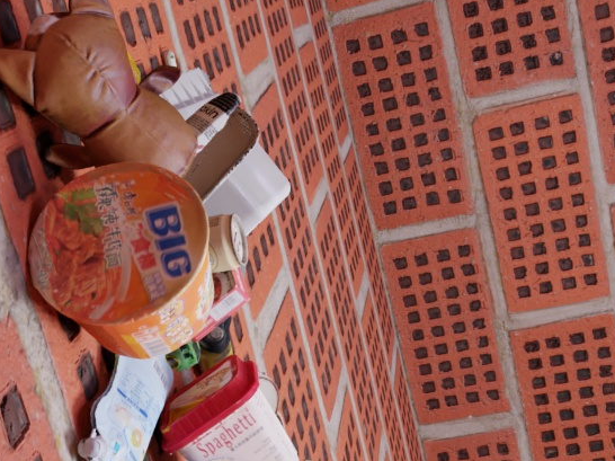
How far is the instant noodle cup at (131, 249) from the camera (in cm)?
88.0
